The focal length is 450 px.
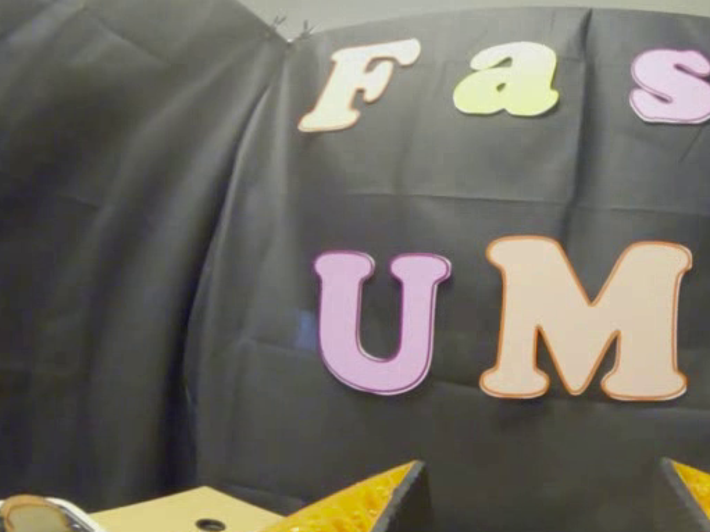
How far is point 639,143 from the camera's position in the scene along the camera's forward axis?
71.5 centimetres

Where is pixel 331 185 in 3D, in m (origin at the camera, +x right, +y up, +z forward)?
(-0.063, 0.206, 1.038)

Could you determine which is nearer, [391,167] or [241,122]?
[391,167]

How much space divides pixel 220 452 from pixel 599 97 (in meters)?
1.220

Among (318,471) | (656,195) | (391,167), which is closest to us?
(656,195)

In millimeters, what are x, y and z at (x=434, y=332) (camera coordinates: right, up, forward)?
(142, -139, 819)

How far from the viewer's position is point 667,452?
56.3 cm

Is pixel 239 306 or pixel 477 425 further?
pixel 239 306

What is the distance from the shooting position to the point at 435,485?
754mm

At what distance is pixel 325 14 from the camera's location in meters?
2.184

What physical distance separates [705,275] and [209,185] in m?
1.148

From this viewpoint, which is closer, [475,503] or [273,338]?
[475,503]

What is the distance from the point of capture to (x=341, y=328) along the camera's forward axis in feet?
3.005

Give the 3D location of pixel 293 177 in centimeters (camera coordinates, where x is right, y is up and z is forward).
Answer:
(-16.2, 24.2, 110.3)

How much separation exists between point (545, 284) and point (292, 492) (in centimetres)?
73.5

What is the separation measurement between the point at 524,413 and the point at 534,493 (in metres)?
0.175

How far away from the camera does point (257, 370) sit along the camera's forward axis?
0.990m

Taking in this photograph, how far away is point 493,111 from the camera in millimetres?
894

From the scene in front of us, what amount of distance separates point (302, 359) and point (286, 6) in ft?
7.279

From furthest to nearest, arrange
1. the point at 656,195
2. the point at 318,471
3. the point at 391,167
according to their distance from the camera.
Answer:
1. the point at 391,167
2. the point at 318,471
3. the point at 656,195

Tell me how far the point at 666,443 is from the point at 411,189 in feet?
2.428

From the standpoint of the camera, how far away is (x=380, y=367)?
0.856m

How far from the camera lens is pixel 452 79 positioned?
3.204 feet
